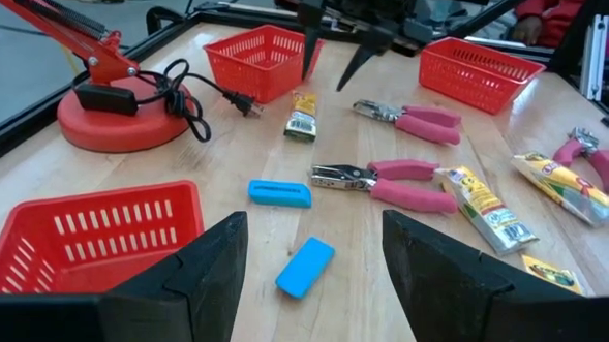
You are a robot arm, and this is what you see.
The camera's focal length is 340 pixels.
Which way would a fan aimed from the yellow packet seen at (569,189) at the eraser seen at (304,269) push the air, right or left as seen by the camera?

left

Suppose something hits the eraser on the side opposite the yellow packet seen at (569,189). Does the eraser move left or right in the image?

right

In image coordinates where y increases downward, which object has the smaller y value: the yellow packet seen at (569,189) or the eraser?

the yellow packet

